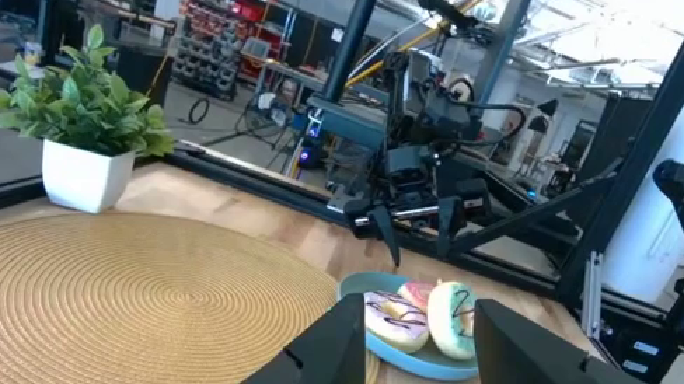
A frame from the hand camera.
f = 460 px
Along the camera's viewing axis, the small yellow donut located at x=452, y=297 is 44.3 centimeters out.
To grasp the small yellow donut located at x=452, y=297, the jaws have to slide right.
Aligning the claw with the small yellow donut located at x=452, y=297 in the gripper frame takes 5.4 centimeters to the right and 15.2 centimeters down.
